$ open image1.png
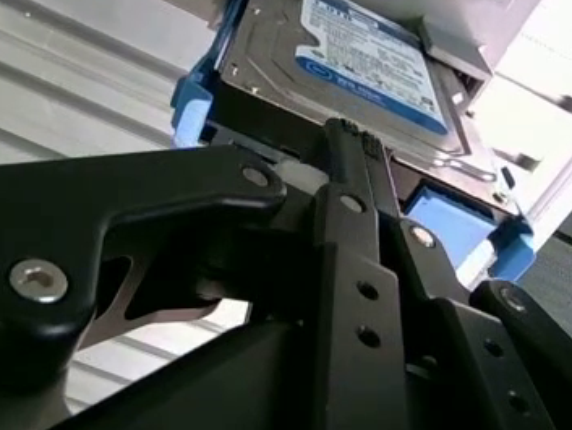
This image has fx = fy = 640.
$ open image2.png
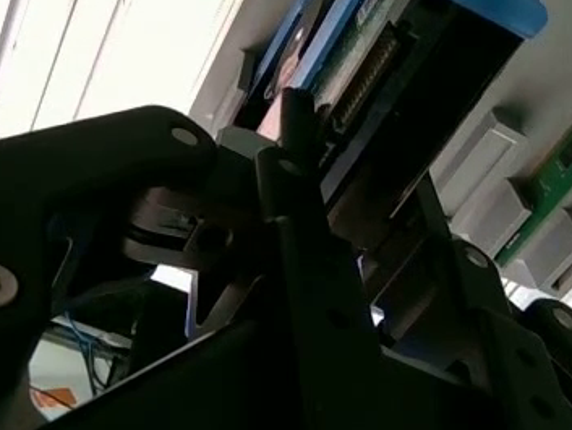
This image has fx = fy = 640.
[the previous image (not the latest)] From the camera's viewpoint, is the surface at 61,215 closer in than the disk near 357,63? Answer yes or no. yes
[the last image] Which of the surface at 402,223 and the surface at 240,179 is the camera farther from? the surface at 402,223
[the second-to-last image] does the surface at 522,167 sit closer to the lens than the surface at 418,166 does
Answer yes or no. no
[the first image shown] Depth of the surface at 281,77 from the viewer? roughly 0.193 m
